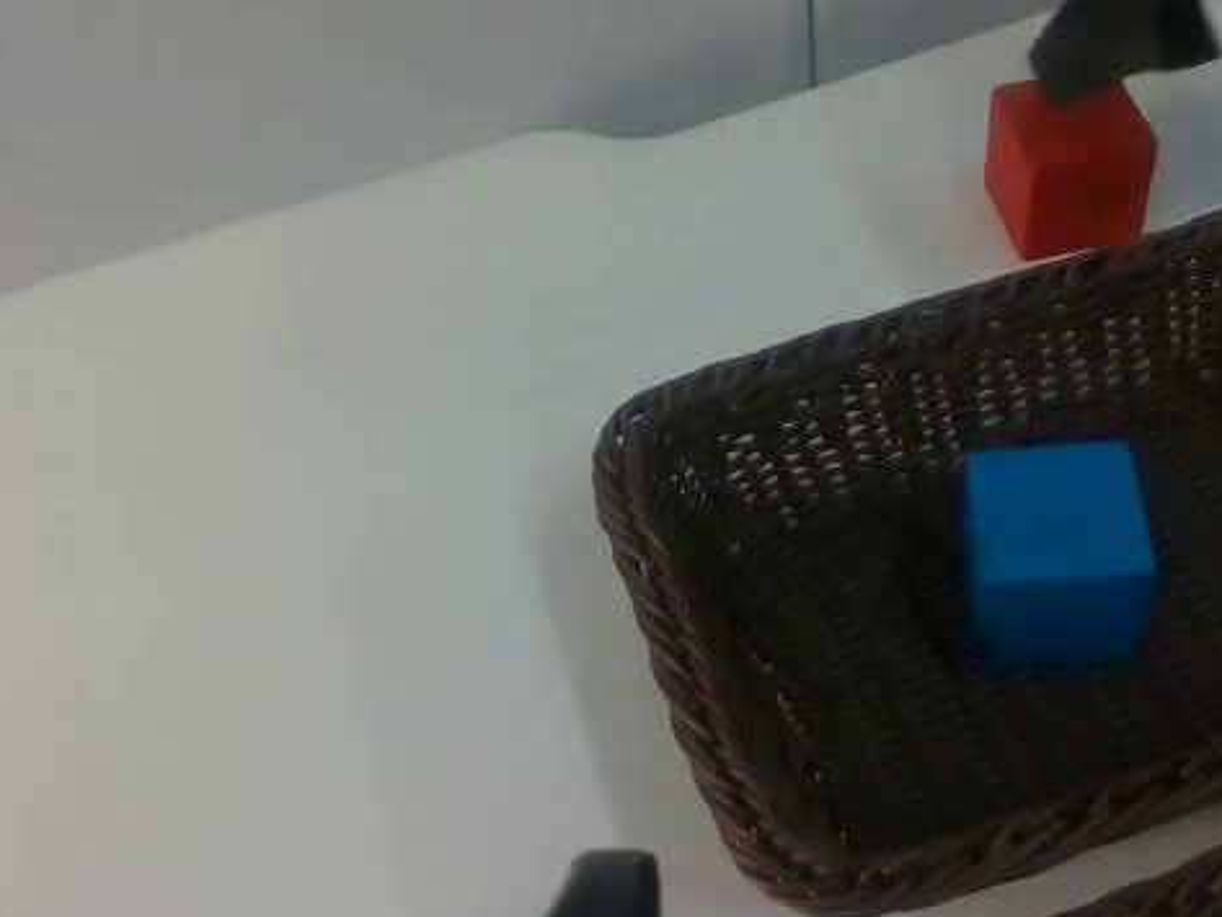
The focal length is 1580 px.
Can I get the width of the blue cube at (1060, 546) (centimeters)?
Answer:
Maybe 5.2 centimeters.
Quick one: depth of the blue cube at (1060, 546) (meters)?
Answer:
It's about 0.464 meters away.
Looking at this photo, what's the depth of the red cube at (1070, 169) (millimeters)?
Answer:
593 millimeters.
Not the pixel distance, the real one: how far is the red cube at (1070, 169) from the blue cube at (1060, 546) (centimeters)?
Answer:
Best guess: 19.2 centimeters.
